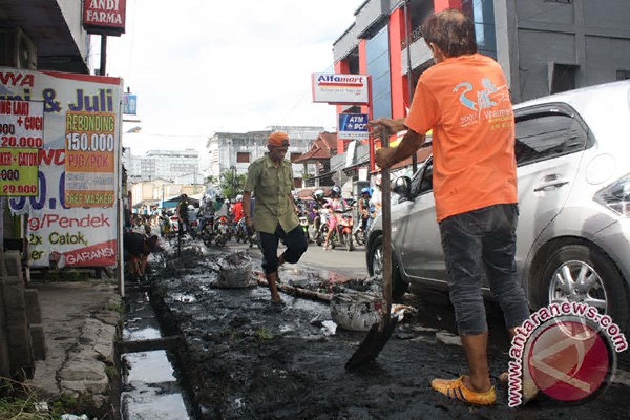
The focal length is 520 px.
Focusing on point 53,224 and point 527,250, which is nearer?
point 527,250

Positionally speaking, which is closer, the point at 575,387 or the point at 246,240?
the point at 575,387

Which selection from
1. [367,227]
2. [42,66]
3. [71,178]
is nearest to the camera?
[71,178]

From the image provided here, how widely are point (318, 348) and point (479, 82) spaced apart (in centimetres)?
207

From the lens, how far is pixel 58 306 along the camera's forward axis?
4562 mm

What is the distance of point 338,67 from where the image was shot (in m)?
30.4

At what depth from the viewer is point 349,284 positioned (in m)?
6.07

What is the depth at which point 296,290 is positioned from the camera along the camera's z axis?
19.5 feet

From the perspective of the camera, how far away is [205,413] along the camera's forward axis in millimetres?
2668

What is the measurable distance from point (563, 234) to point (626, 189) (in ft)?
1.52

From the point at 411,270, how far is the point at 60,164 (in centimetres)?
371

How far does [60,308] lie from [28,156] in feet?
4.47

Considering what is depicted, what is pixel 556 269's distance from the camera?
3.31 m

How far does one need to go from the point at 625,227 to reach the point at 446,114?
1.25m

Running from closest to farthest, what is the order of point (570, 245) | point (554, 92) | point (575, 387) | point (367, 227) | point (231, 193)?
point (575, 387) < point (570, 245) < point (367, 227) < point (554, 92) < point (231, 193)

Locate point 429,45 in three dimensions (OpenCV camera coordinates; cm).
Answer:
(59, -84, 269)

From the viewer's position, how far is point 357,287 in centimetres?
576

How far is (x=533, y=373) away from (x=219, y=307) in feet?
11.4

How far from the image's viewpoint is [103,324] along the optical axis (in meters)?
3.98

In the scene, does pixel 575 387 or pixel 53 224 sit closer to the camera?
pixel 575 387

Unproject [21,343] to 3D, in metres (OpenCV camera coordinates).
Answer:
(-1.20, 0.54, 2.13)

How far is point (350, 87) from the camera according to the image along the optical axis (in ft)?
67.5

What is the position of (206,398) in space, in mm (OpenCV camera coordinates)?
(-594, 1029, 2850)
